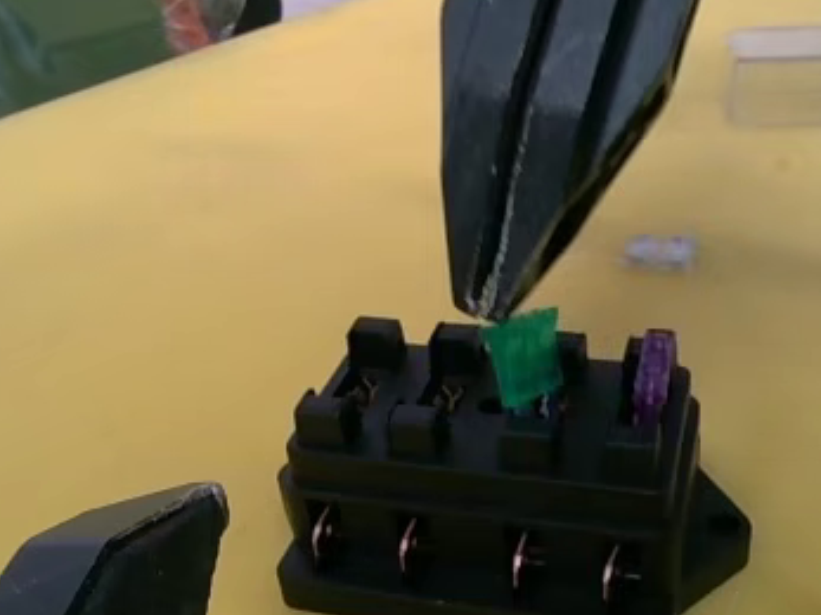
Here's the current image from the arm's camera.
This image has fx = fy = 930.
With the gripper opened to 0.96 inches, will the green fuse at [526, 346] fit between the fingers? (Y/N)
Y.

